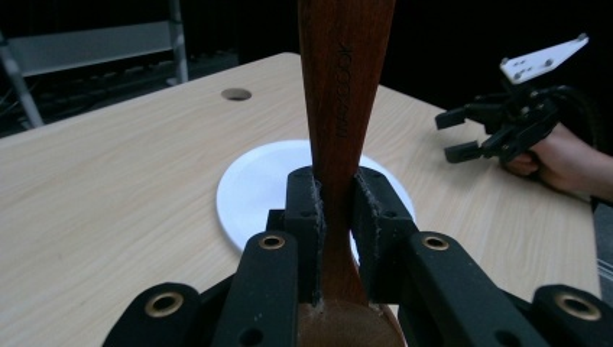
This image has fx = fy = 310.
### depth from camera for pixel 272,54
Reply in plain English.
Its depth is about 170 cm.

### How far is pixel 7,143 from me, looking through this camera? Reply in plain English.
Somewhere near 34 cm.

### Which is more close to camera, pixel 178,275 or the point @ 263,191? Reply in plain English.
Pixel 178,275 is in front.

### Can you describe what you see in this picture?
A black gripper holds a brown wooden utensil upright in front of a round white dish on a light wood table, while a person's hand with another black gripper device is at the right.

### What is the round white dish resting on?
A light wood table

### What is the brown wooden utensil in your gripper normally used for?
Stirring or serving food

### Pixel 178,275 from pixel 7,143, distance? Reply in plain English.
Approximately 27 cm.

